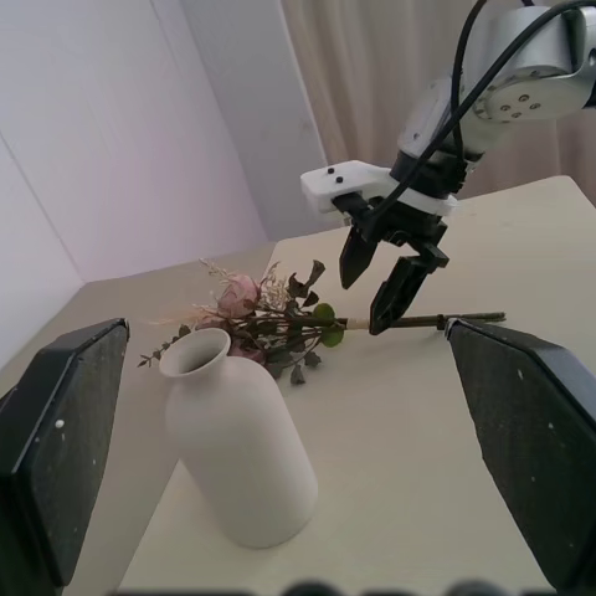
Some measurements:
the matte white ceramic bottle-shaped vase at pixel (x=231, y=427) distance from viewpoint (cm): 31.9
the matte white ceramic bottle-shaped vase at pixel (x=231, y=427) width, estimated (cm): 8.0
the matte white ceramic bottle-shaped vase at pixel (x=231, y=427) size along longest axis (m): 0.158
